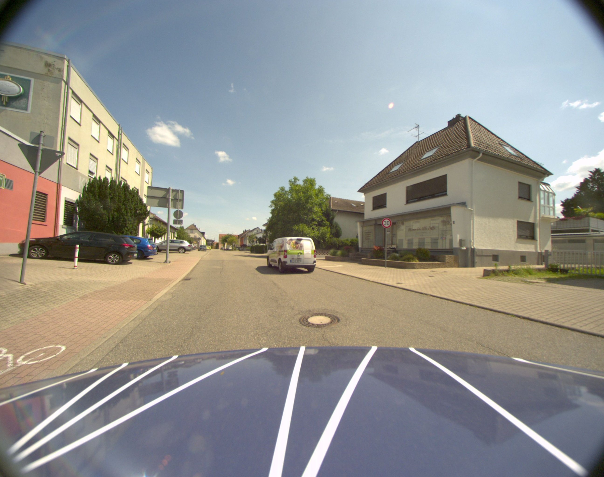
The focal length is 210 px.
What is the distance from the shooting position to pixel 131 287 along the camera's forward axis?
23.1 ft

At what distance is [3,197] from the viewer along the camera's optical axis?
29.6ft

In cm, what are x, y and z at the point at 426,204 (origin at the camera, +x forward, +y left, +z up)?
(1609, -937, 277)

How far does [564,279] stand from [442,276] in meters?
5.01

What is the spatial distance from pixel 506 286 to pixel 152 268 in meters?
15.7

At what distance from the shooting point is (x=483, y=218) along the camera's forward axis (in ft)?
45.9

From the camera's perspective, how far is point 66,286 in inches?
244

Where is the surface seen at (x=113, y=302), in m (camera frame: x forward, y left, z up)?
(5.42, 4.84, -1.58)

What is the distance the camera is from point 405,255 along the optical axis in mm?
13694

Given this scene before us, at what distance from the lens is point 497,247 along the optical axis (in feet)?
47.5

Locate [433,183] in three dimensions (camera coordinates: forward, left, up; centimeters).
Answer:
(1583, -972, 430)

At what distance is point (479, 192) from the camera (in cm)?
1381

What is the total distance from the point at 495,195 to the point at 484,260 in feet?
15.3

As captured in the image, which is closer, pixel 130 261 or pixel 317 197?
pixel 130 261

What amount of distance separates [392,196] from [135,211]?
2059 centimetres

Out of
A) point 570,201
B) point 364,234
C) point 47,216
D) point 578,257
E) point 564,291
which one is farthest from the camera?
point 570,201

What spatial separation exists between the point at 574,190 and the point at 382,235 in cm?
6891

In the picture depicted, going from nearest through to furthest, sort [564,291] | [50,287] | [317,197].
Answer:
1. [50,287]
2. [564,291]
3. [317,197]

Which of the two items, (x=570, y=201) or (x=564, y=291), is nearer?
(x=564, y=291)

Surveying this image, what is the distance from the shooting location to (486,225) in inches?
553

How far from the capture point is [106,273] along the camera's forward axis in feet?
28.8

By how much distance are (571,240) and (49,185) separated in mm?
46546

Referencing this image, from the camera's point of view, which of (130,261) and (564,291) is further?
(130,261)
